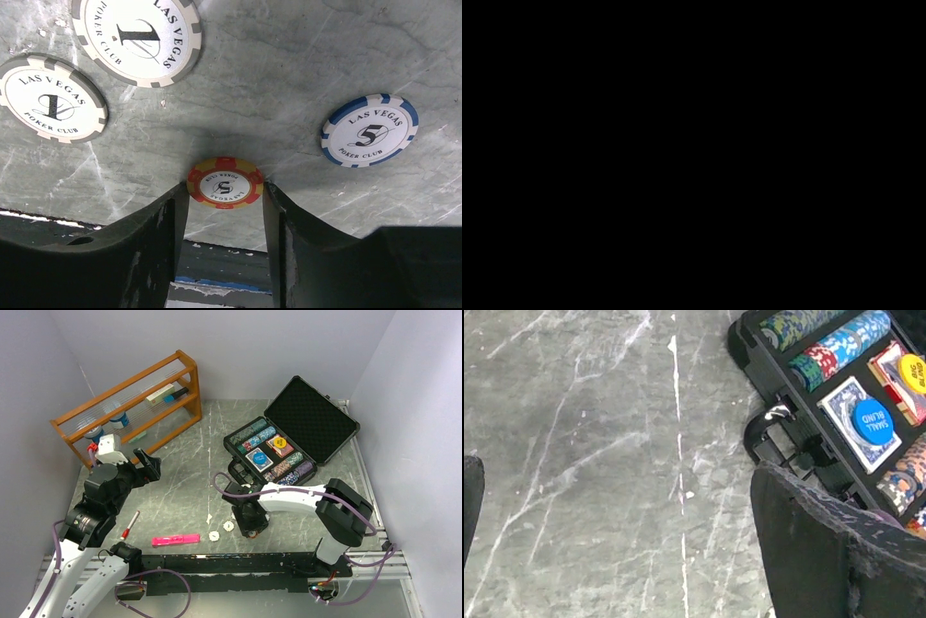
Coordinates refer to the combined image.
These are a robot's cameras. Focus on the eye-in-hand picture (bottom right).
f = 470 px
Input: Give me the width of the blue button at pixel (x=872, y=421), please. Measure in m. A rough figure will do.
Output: Just about 0.05 meters.
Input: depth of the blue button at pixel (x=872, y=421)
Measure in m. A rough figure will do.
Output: I'd estimate 0.49 meters.
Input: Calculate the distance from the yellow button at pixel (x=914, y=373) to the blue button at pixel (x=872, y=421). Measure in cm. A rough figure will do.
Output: That's roughly 11 centimeters.
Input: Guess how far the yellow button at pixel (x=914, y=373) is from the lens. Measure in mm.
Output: The yellow button at pixel (x=914, y=373) sits about 540 millimeters away.
